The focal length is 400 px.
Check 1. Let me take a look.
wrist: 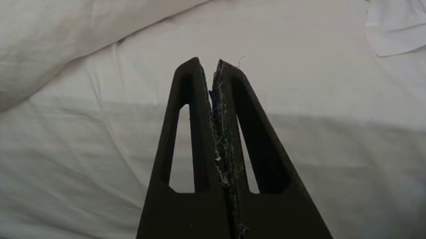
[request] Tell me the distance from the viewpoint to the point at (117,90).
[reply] 41.9 centimetres from the camera.
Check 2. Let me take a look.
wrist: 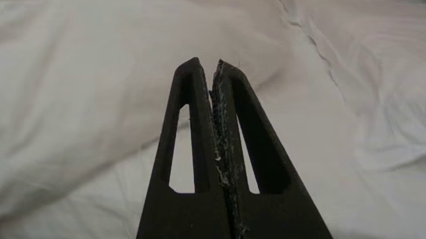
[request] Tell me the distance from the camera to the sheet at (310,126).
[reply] 66.1 centimetres or so.
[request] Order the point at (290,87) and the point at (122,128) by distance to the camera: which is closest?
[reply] the point at (122,128)
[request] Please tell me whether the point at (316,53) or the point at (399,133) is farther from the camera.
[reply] Probably the point at (316,53).
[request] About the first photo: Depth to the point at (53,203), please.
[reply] Approximately 46.5 centimetres.
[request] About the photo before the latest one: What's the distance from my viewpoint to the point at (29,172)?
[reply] I'd estimate 44.0 centimetres.
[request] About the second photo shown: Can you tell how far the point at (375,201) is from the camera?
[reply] Approximately 52.3 centimetres.
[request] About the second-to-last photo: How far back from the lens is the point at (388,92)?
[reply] I'd estimate 42.9 centimetres.
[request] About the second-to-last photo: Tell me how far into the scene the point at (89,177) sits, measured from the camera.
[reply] The depth is 44.2 centimetres.
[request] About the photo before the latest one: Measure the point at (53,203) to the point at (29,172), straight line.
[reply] The distance is about 5.0 centimetres.
